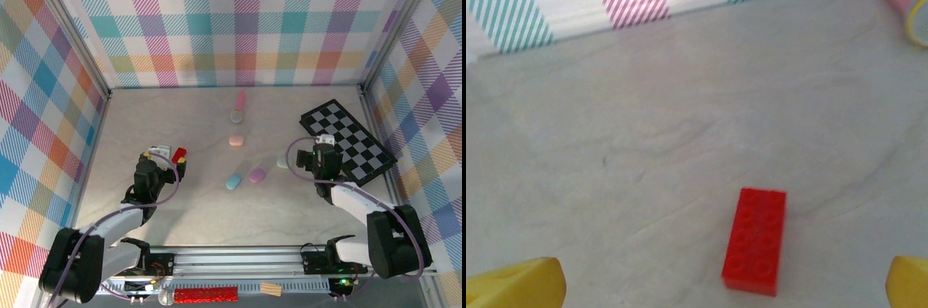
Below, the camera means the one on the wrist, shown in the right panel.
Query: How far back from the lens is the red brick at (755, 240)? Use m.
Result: 0.192 meters
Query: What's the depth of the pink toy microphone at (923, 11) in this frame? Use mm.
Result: 303 millimeters
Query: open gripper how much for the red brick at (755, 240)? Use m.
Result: 0.031 meters
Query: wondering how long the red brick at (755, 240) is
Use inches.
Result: 2.5 inches
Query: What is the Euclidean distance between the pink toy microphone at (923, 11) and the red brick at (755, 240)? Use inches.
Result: 11.0 inches
